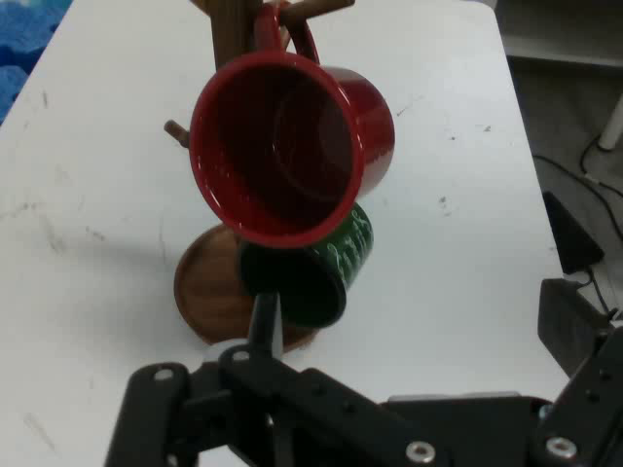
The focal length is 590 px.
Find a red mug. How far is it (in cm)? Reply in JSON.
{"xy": [293, 133], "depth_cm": 38.6}
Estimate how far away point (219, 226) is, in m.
0.542
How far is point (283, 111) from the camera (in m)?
0.377
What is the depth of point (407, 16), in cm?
84.5
